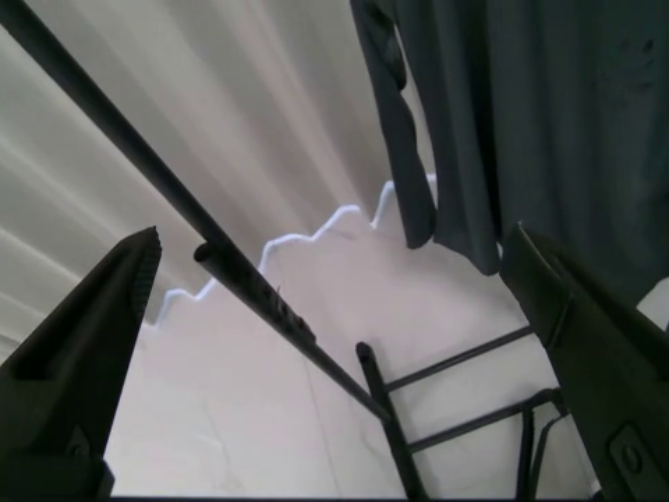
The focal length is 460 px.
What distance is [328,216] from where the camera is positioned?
142.0 centimetres

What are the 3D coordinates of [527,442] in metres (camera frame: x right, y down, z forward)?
(0.374, 0.374, 0.906)

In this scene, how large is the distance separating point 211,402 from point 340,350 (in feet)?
1.275

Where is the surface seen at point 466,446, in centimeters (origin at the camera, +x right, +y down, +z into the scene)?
(27.1, 40.6, 95.3)

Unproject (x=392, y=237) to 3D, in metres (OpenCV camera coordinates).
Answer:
(0.162, -0.037, 1.312)

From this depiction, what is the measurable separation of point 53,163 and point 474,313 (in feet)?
3.459

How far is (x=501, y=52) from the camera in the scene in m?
0.424

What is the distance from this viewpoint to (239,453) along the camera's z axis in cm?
110.2

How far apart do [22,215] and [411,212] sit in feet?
3.087

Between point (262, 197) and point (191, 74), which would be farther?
point (262, 197)

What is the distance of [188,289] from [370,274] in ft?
1.950

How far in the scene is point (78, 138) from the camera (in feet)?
3.210

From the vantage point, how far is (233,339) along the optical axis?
1299 mm

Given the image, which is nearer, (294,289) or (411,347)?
(411,347)

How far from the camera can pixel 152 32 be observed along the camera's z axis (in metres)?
0.885

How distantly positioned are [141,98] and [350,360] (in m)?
0.797

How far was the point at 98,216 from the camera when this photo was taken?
3.733 ft

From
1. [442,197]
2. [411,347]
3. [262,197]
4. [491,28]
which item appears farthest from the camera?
[262,197]

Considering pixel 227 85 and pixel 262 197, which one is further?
pixel 262 197

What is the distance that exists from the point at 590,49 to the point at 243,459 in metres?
1.073

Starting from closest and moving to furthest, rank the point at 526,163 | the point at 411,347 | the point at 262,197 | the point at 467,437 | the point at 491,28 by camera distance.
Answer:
the point at 491,28 < the point at 526,163 < the point at 467,437 < the point at 411,347 < the point at 262,197

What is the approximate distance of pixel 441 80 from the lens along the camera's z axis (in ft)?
1.581

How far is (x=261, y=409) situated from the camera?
3.771ft
